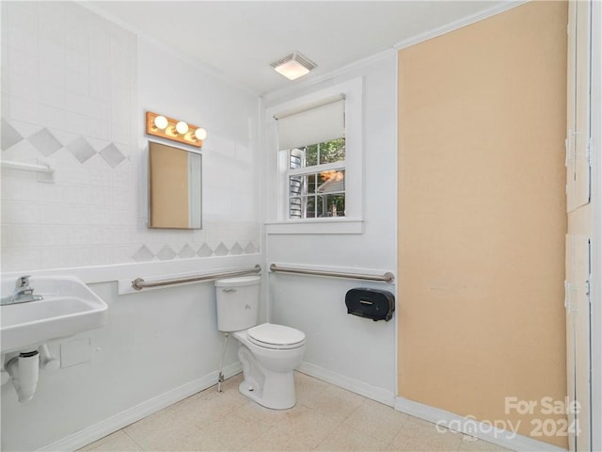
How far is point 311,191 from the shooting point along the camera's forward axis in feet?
8.52

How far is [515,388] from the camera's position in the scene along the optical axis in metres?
1.64

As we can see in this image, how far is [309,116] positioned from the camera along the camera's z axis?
8.19 feet

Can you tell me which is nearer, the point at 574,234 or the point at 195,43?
the point at 574,234

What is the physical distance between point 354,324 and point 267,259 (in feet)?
3.10

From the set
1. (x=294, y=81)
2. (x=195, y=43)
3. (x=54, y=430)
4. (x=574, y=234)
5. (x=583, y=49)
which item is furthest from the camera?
(x=294, y=81)

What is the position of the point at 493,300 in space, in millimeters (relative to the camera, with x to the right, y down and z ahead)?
(1050, 408, 1708)

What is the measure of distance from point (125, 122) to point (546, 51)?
2311 mm

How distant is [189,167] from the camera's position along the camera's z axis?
2168 mm

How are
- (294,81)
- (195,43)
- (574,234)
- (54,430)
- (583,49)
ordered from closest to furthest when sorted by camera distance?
(583,49) < (574,234) < (54,430) < (195,43) < (294,81)

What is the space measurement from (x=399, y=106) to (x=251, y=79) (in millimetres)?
1196

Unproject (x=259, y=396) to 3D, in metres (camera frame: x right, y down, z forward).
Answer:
(-0.28, 1.15, 2.10)

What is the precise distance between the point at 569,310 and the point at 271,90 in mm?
2458

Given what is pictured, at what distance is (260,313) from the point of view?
2.69 m

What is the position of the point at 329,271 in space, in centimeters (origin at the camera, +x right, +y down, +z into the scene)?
(21, 34, 231)

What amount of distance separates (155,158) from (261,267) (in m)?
1.21

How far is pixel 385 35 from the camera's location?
194cm

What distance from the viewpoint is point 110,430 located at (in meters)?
1.75

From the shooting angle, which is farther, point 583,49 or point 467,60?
point 467,60

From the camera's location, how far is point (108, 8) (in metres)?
1.72

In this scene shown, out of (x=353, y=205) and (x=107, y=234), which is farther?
(x=353, y=205)

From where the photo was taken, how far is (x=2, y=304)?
4.23 feet

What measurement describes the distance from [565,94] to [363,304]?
5.06 ft
